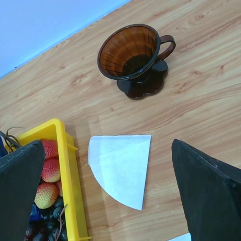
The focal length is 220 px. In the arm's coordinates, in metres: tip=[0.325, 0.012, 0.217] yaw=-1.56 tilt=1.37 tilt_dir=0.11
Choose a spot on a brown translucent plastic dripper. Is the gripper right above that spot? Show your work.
Brown translucent plastic dripper: pixel (133, 50)
Where the gripper would land: (167, 189)
Gap right in the picture ~ -0.019 m
Gap up in the picture ~ 0.232 m
Picture right, in the arm's axes = (cos(yaw), sin(yaw)) = (cos(-1.56), sin(-1.56)) = (0.011, -1.000)
Picture up, in the arm's axes = (-sin(yaw), cos(yaw)) = (1.000, 0.011)
Move = gap right * picture right + gap up * picture up = -0.019 * (0.011, -1.000) + 0.232 * (1.000, 0.011) = (0.232, 0.022) m
Target = tip + move = (0.325, 0.012) + (0.232, 0.022) = (0.557, 0.034) m
Length of the move = sqrt(0.232**2 + 0.022**2) = 0.233 m
Lined up (within 0.02 m)? 0.233 >= 0.02, so no
